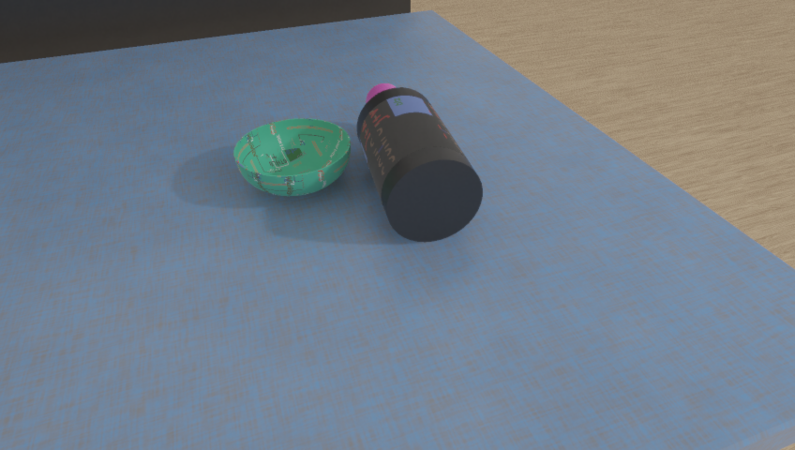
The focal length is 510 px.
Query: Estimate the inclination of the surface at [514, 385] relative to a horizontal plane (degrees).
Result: 0
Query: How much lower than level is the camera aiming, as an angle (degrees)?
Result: 39
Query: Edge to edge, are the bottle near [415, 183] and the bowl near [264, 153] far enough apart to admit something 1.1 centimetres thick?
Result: No
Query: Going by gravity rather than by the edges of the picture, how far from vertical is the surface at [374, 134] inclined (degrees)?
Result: 36
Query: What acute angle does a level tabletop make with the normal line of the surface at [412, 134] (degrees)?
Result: 80
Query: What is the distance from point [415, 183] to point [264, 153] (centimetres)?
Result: 15.2
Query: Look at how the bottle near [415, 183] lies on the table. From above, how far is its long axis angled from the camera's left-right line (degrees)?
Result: 77
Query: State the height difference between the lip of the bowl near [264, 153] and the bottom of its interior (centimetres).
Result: 3.0
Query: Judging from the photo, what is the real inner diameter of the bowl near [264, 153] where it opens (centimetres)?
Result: 8.1
